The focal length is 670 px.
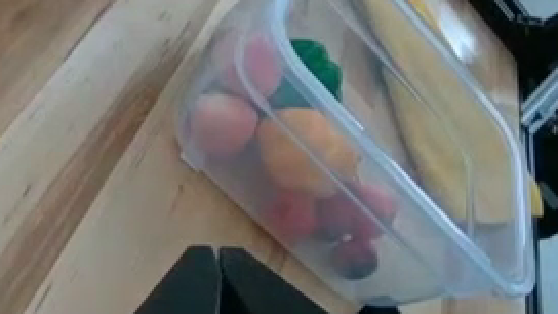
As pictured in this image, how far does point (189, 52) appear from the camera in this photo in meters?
0.34

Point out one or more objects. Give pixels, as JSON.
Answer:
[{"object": "tupperware", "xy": [368, 118]}]

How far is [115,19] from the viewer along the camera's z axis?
0.31 metres

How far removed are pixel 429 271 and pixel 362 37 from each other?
0.430 ft

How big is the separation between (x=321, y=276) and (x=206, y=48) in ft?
0.43

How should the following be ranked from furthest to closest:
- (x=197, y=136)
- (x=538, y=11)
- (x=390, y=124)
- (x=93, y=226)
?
(x=538, y=11) > (x=390, y=124) > (x=197, y=136) > (x=93, y=226)

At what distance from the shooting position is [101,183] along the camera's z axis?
26.3 centimetres

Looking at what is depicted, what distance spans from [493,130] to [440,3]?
322 millimetres

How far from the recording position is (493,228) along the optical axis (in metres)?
0.35

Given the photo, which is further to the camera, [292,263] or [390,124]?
[390,124]

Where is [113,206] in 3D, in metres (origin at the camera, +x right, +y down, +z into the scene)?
(-0.067, 0.020, 0.263)

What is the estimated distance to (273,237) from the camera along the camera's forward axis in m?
0.32

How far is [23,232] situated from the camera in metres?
0.23

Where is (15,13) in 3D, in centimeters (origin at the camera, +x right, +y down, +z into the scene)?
(-11.0, -6.0, 26.5)

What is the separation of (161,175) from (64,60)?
0.07 m

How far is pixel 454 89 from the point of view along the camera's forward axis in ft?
1.21

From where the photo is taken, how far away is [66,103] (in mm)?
266

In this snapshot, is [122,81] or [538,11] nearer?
[122,81]
